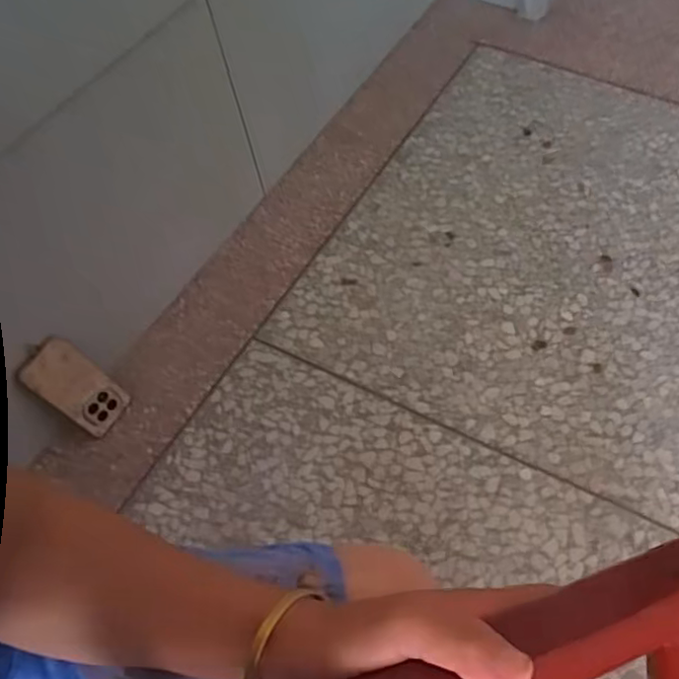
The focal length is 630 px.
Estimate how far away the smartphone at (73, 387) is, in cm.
94.3
